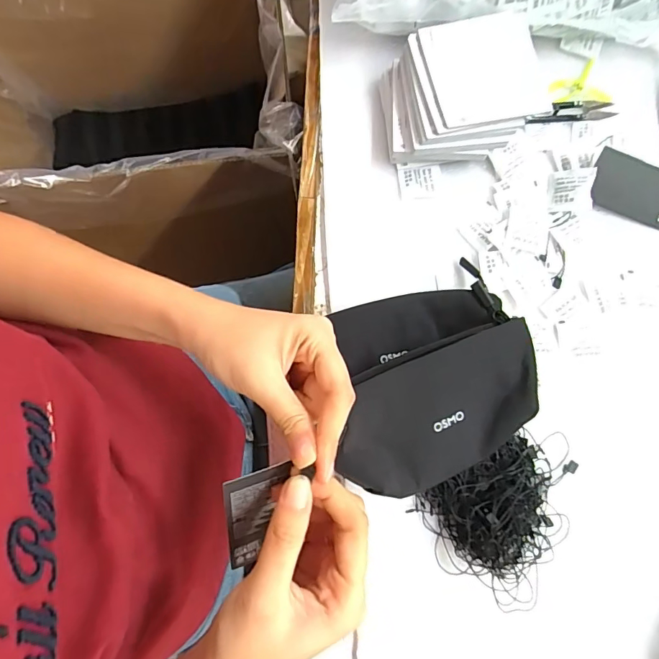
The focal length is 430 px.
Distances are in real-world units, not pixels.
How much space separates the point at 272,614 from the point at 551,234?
0.392 meters

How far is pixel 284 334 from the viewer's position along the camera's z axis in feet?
0.804

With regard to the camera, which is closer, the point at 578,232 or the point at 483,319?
the point at 483,319

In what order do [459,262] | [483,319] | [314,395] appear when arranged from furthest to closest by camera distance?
[459,262], [483,319], [314,395]

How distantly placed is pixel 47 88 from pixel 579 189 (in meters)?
1.059

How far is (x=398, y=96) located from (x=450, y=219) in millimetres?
135

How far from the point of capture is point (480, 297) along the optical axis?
37.1 cm

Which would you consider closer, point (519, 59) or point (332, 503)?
point (332, 503)

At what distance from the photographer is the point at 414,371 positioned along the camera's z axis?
0.321 meters

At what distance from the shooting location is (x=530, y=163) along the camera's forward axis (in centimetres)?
43.3

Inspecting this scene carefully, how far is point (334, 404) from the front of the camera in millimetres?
228

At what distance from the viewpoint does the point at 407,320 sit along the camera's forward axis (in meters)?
0.374

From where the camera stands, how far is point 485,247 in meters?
0.415

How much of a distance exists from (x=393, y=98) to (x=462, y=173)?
0.341 ft

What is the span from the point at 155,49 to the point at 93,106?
0.249m

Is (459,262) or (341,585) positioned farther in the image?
(459,262)

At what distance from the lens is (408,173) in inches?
17.14

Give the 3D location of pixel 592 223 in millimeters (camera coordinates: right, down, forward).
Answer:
(253, -102, 415)

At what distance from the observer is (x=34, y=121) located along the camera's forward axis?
3.212 ft

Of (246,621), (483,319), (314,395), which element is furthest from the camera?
(483,319)

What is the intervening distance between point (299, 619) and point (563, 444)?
0.277 m

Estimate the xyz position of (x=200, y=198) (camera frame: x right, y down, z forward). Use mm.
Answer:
(-203, -205, 678)

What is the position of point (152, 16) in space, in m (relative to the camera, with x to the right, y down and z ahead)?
(-0.333, -0.589, 0.811)
